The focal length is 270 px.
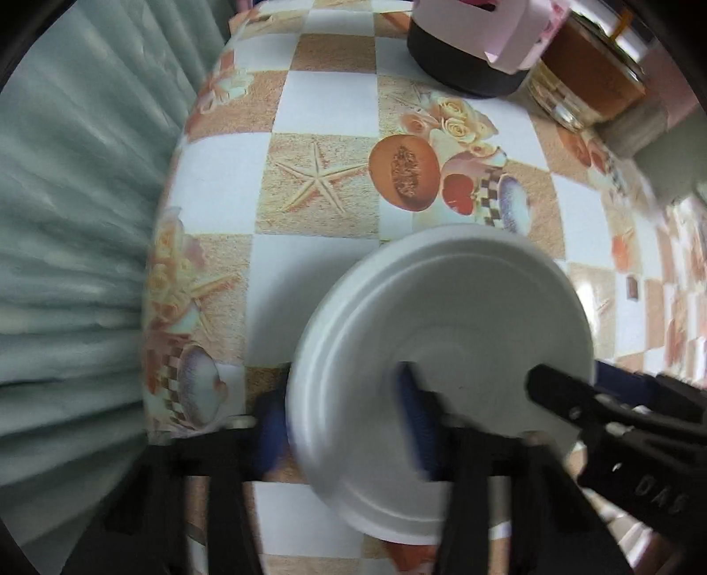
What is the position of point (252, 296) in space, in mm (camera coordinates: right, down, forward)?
(-39, -2, 107)

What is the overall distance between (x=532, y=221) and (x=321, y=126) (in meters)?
0.11

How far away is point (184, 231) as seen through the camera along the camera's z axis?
0.357 feet

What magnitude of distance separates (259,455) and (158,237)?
11.1 cm

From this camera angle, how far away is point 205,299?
106mm

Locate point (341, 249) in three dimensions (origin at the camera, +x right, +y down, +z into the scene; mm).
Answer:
(-3, -21, 107)

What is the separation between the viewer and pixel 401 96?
11.1 cm

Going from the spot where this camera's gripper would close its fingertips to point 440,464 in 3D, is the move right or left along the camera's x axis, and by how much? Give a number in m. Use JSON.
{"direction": "right", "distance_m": 0.026}

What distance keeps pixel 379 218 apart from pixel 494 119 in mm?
96

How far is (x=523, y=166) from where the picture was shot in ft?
0.35

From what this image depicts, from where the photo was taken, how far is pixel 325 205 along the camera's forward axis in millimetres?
109

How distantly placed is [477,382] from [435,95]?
149 mm

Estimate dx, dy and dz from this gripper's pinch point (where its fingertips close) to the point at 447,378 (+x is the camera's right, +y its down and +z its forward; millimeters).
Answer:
(43, -1, -21)

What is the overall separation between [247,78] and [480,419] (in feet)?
0.74

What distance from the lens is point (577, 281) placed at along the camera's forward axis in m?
0.10

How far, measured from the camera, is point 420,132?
0.11 meters

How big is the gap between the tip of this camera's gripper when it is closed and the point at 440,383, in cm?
4.5

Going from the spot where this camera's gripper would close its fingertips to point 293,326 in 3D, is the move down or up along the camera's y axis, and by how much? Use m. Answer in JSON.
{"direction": "up", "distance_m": 0.025}

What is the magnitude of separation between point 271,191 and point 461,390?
0.399 ft

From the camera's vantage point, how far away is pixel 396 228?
0.11 meters

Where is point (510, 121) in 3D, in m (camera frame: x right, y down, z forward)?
(0.093, -0.103, 0.110)

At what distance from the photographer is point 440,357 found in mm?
110
